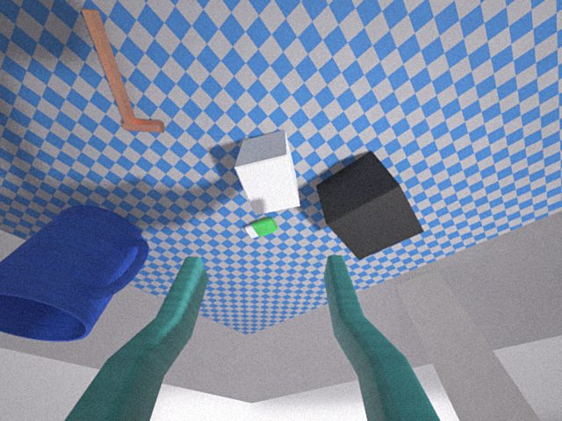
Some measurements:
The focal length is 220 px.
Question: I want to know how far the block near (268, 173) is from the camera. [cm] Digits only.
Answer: 15.5

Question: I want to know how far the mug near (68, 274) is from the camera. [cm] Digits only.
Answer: 18.5

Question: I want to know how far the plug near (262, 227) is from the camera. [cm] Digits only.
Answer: 24.7

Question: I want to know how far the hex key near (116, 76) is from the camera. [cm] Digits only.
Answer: 15.6

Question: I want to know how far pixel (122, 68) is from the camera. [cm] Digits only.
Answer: 15.9

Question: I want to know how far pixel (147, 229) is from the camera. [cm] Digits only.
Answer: 26.0

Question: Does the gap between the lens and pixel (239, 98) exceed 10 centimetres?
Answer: Yes

